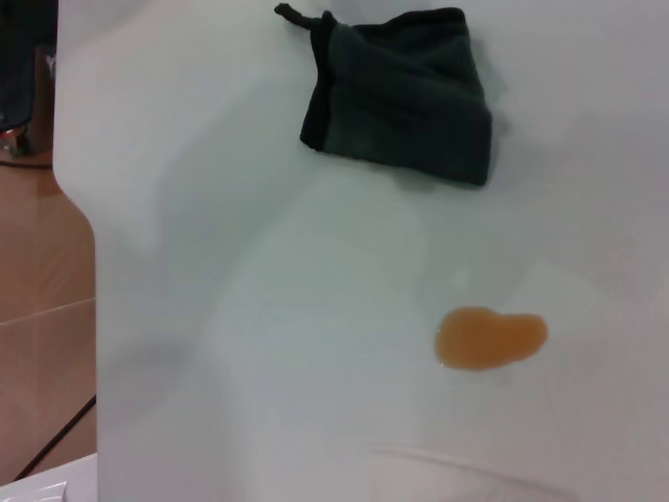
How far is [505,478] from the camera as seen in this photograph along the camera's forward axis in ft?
0.866

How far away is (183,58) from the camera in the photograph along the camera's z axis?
399 mm

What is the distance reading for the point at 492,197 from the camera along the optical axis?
32.7 centimetres

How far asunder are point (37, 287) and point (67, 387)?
0.784 feet

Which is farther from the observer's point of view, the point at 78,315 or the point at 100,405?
the point at 78,315

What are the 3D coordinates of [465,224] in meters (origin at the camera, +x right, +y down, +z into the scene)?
(0.063, -0.015, 0.321)

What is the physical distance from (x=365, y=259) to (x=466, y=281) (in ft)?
0.167

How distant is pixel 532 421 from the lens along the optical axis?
0.896ft

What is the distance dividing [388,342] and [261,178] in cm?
11.8

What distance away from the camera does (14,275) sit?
4.294ft

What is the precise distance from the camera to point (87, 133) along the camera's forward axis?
0.379m

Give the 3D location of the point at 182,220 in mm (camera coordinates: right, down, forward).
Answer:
(-86, -18, 341)

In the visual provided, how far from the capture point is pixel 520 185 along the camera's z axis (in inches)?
12.92

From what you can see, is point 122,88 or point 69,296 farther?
point 69,296

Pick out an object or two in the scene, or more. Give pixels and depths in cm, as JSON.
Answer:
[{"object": "stain", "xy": [491, 337], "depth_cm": 29.2}, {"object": "rag", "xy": [402, 94], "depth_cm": 33.5}, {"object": "brown floor", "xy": [42, 303], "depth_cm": 126.7}]

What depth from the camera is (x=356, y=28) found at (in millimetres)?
386

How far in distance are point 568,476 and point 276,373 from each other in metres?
0.132

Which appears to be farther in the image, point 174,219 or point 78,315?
point 78,315
